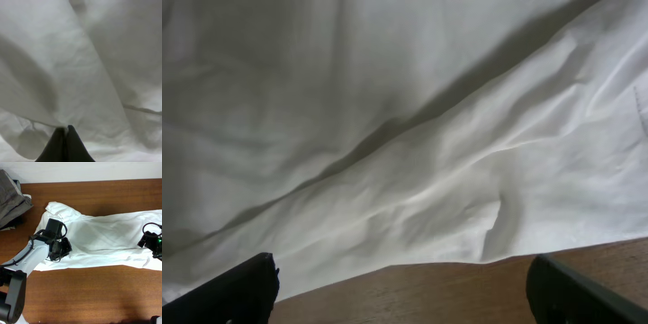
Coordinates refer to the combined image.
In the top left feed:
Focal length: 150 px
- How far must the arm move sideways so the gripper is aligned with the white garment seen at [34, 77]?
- About 2.0cm to the left.
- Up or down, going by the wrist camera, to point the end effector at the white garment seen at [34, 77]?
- Needs to go up.
